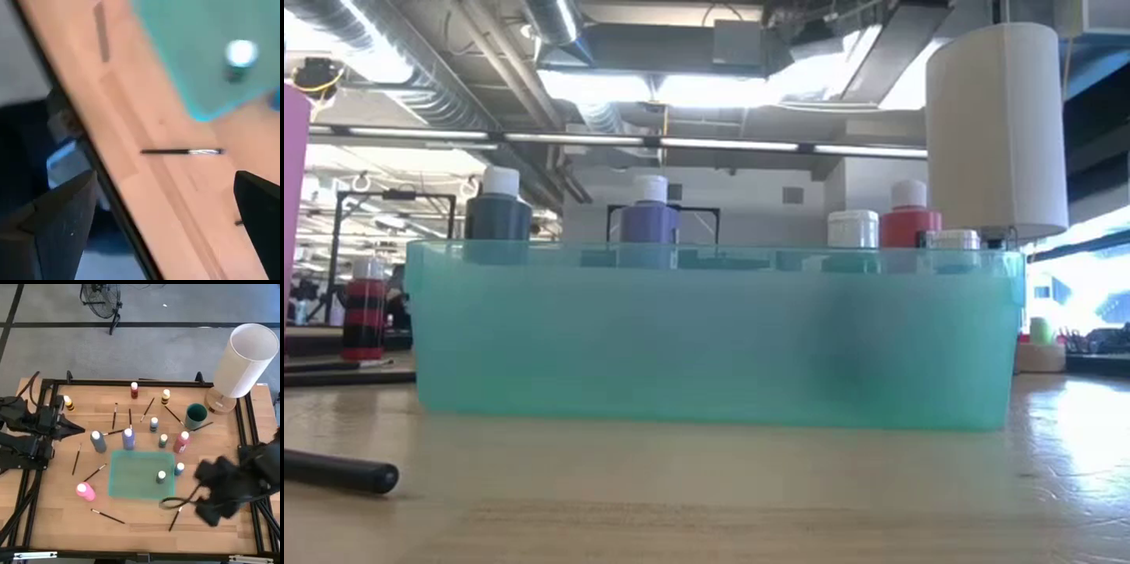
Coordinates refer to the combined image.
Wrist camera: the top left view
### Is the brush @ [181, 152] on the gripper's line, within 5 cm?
nope

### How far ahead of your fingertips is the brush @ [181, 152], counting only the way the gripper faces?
Estimated 0.279 m.

